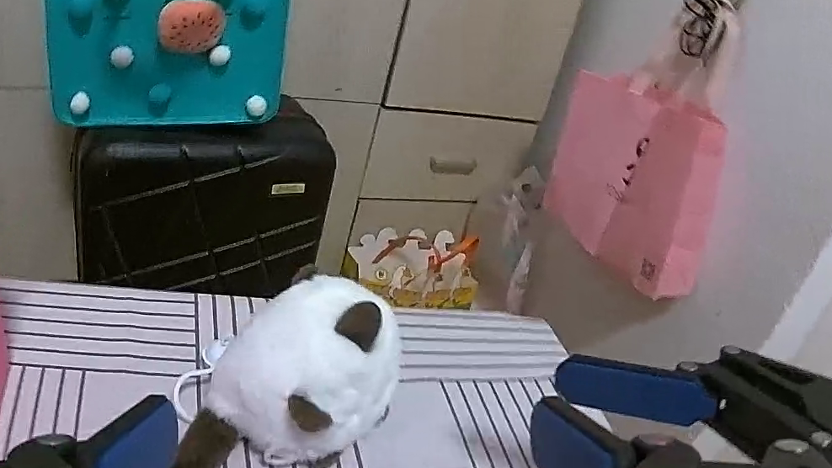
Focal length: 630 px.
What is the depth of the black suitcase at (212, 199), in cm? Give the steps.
Real span ≈ 35.1 cm
Edges: (75, 208), (329, 193)
Apparent span = √((329 − 75)² + (208 − 193)²) = 254 px
Depth = focal length × real span ÷ apparent span = 630 × 35.1 ÷ 254 = 87.1 cm
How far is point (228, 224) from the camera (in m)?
0.844
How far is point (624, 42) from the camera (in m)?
0.980
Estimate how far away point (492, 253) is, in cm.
121.8
